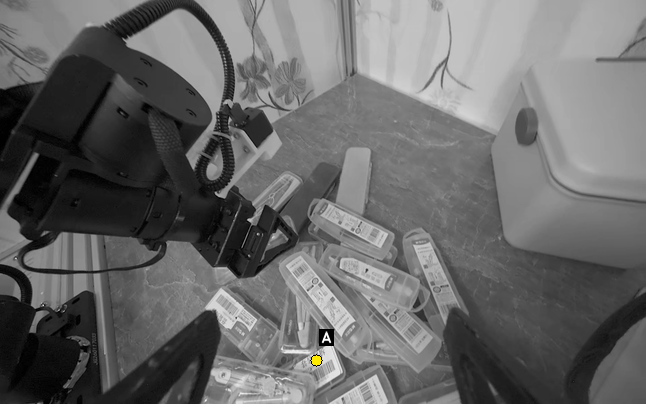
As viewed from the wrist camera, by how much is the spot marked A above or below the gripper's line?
down by 193 mm
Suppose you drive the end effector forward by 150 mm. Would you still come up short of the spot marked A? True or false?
false
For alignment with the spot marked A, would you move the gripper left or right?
left
